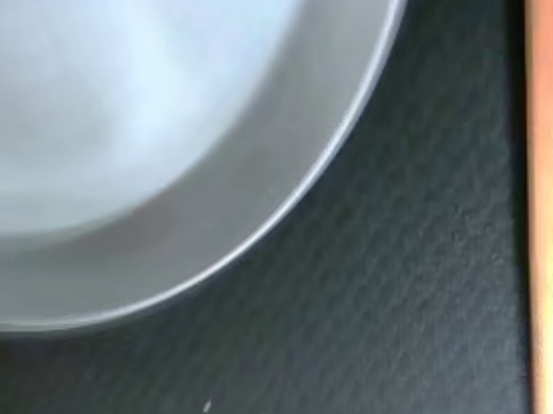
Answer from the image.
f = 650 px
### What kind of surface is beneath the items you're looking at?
They are on a dark, nearly black surface with a bumpy texture.

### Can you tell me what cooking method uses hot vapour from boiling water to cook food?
Steaming

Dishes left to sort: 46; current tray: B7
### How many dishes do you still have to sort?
46 dishes

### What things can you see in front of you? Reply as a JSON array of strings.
["grey rounded dish or pan", "dark textured surface", "orange strip along the right edge"]

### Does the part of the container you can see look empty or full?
It looks empty

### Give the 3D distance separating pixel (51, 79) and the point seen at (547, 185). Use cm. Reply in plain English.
That's roughly 11.9 cm.

